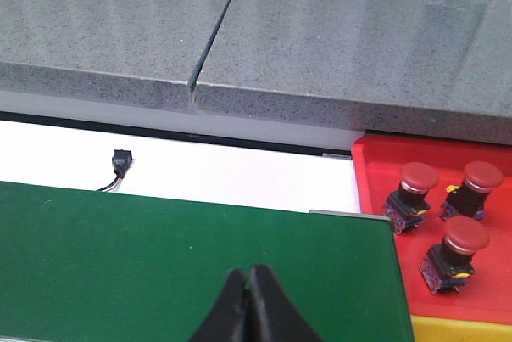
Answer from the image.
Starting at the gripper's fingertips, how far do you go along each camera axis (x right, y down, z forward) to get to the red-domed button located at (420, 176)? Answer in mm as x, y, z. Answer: (173, -41, 306)
